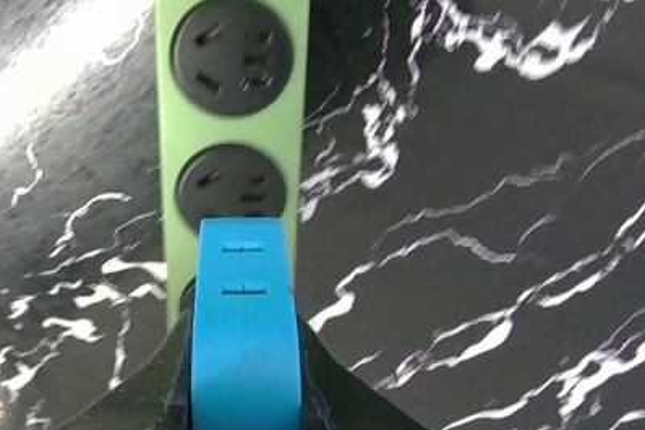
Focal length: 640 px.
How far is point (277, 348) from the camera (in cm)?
9.9
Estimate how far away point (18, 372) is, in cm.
27.6
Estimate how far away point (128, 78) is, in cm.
22.1
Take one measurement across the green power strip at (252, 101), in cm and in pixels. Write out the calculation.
Actual size ≈ 4.5 cm
Edge pixels: (159, 101), (303, 101)
Size in the image = 303 − 159 = 144 px
